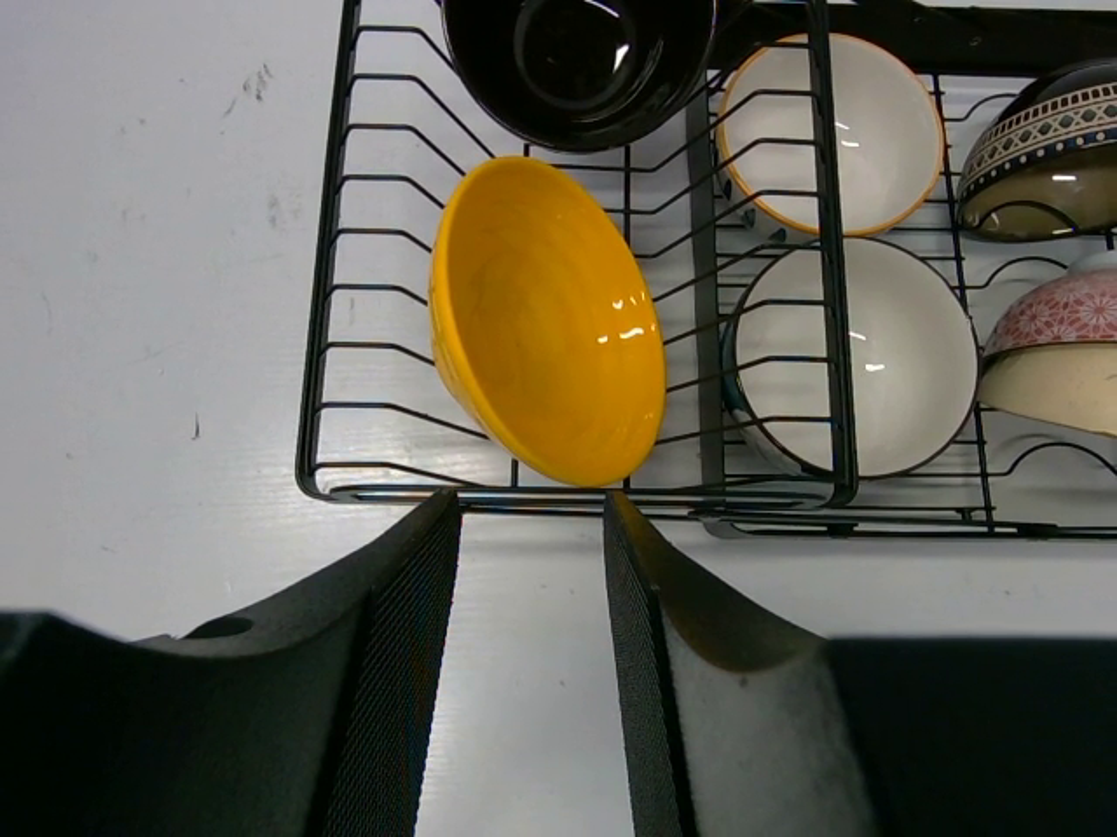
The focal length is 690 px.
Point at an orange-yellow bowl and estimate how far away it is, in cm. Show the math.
Location: (545, 326)
Opposite edges: (533, 160), (558, 480)
Size in pixels = √((558 − 533)² + (480 − 160)²) = 321 px
True size ≈ 12.1 cm
Depth = focal length × true size ÷ size in pixels = 690 × 12.1 ÷ 321 = 26.0 cm
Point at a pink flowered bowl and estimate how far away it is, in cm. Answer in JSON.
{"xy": [1072, 309], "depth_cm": 30.2}
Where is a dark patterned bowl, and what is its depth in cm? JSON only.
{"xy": [1065, 190], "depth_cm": 37.8}
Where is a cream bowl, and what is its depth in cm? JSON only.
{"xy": [913, 340], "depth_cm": 31.5}
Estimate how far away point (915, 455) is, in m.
0.30
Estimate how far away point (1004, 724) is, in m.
0.03
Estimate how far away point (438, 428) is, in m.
0.38
